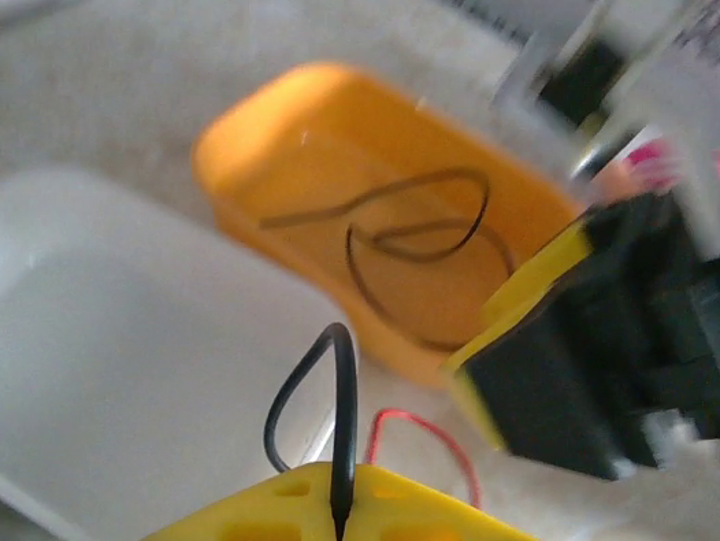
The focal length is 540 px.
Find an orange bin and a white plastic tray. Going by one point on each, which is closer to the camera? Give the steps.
Orange bin: pixel (325, 171), depth ≈ 42.5 cm
White plastic tray: pixel (103, 349), depth ≈ 33.3 cm
Compare the depths: 33.3 < 42.5
Closer: white plastic tray
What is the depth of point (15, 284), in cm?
34.8
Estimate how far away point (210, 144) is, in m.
0.355
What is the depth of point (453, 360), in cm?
19.0
